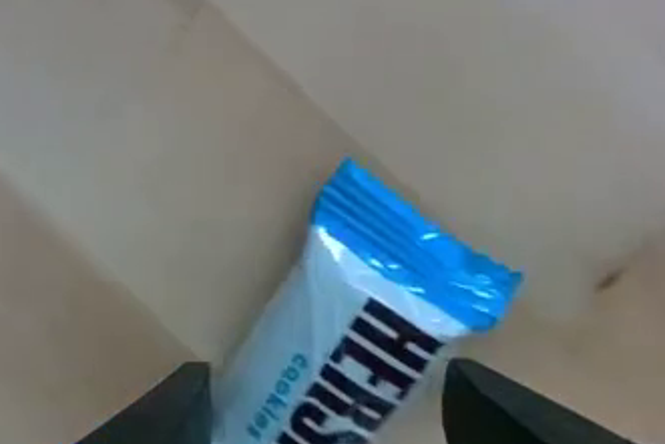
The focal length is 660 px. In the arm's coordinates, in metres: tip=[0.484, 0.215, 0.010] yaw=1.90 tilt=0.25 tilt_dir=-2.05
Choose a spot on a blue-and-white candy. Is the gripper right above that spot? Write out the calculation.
Blue-and-white candy: pixel (378, 338)
Spot straight below the gripper: (348, 397)
Error right in the picture ≈ 0.005 m
Error up in the picture ≈ 0.012 m
Picture right, in the arm's axes = (cos(yaw), sin(yaw)) = (cos(1.90), sin(1.90)) = (-0.323, 0.946)
Picture up, in the arm's axes = (-sin(yaw), cos(yaw)) = (-0.946, -0.323)
Move = error right * picture right + error up * picture up = 0.005 * (-0.323, 0.946) + 0.012 * (-0.946, -0.323) = (-0.013, 0.001) m
Target = tip + move = (0.484, 0.215) + (-0.013, 0.001) = (0.471, 0.216) m
Distance to move = sqrt((-0.013)^2 + 0.001^2) = 0.013 m
Lined up (within 0.02 m)? 0.013 < 0.02, so yes
